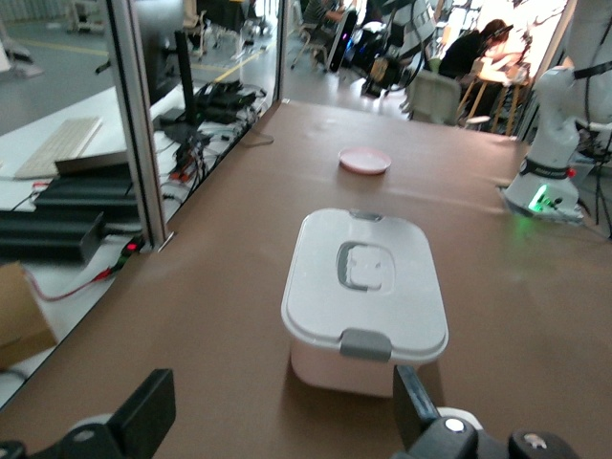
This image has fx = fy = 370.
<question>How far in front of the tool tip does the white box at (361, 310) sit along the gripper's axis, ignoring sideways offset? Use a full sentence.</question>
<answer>Along the tool axis, the white box at (361, 310) sits beyond the tool tip by 34.8 centimetres.</answer>
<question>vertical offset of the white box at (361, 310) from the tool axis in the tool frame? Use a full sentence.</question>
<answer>The up/down move of the end effector in its own frame that lines it up with the white box at (361, 310) is 7.6 centimetres down.</answer>
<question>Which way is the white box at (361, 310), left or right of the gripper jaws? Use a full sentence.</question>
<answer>The white box at (361, 310) is positioned to the gripper's right.</answer>
